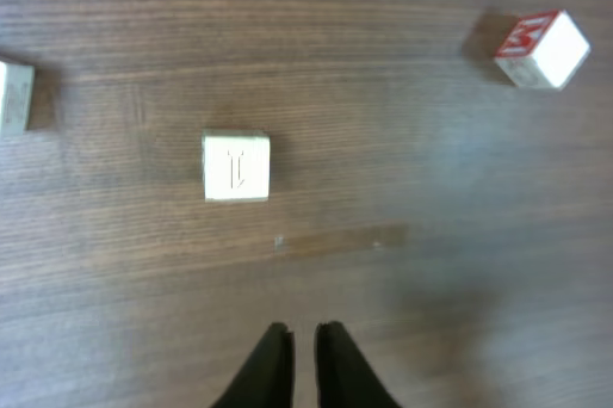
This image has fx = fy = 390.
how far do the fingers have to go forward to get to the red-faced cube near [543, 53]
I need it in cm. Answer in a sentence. Ignoring sideways offset, the red-faced cube near [543, 53] is ahead of the fingertips along the gripper's pointing direction by 15.6 cm.
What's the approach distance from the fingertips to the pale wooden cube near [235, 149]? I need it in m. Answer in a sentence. The remaining forward travel before the fingers are even with the pale wooden cube near [235, 149] is 0.102 m.
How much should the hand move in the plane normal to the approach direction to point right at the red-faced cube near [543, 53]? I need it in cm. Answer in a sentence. To center the red-faced cube near [543, 53] on the tool axis, the gripper moves 12.9 cm right and 5.4 cm up.
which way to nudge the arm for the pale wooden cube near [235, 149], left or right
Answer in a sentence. The pale wooden cube near [235, 149] lies to the gripper's left.
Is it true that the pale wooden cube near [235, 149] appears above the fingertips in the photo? Yes.
